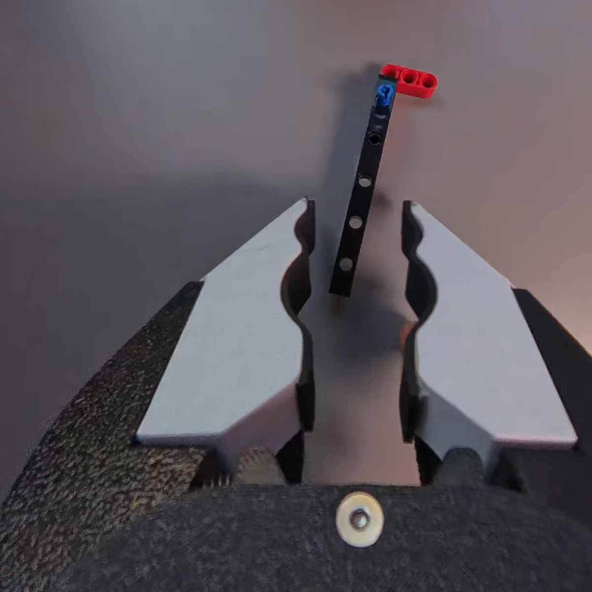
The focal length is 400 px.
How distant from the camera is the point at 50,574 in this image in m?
0.06

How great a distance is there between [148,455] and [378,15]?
17.8 centimetres

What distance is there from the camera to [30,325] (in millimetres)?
177

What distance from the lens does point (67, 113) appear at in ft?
0.57

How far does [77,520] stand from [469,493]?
0.05m

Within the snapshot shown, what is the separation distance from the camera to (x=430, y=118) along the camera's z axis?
0.15 meters

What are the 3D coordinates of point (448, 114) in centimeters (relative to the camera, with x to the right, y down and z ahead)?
(6.6, -7.8, 15.0)

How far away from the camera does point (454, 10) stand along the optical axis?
0.15 metres

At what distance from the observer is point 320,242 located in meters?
0.16

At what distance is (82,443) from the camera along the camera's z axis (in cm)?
7.2

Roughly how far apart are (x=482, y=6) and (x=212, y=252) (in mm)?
157

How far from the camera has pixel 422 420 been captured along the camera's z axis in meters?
0.07

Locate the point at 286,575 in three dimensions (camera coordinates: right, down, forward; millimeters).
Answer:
(0, 30, 51)

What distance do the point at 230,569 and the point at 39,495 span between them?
31mm

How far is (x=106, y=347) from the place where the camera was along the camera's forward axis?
0.570ft

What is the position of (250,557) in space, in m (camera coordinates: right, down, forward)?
(-0.004, 0.029, 0.053)
